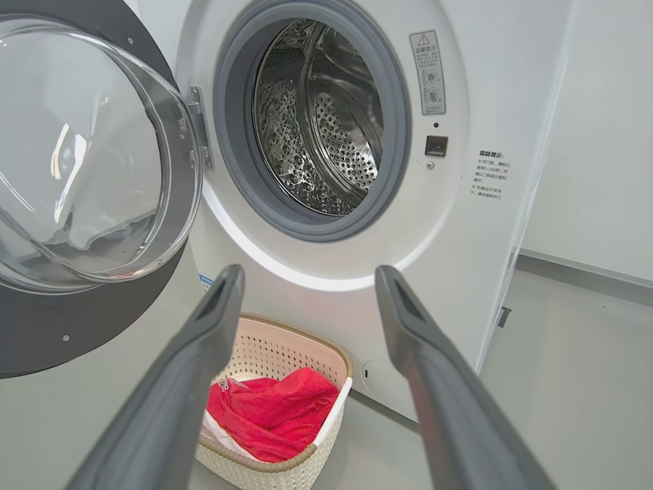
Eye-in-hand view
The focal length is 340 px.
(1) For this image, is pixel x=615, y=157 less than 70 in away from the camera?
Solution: Yes.
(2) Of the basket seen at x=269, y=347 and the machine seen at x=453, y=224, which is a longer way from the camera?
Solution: Looks like the basket.
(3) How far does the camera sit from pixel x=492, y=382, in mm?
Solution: Close to 598 mm.
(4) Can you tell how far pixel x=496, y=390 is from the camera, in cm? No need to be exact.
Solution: 58 cm.
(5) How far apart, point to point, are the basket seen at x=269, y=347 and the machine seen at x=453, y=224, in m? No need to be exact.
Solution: 0.35 m
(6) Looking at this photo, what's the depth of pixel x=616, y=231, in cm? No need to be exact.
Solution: 75 cm.
